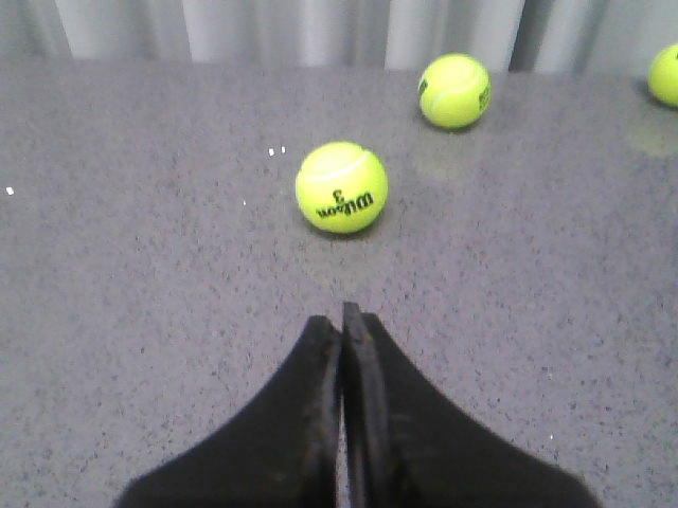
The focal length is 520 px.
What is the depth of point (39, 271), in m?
0.37
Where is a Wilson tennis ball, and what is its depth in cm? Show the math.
Position in the image: (662, 76)
Edge pixels: (662, 50), (662, 102)
Span in pixels = 102 - 50 = 52 px
Actual span ≈ 5.1 cm
Depth = focal length * actual span / span in pixels = 520 * 5.1 / 52 = 51.0 cm
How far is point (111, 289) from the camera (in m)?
0.36
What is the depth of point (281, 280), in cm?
36.3
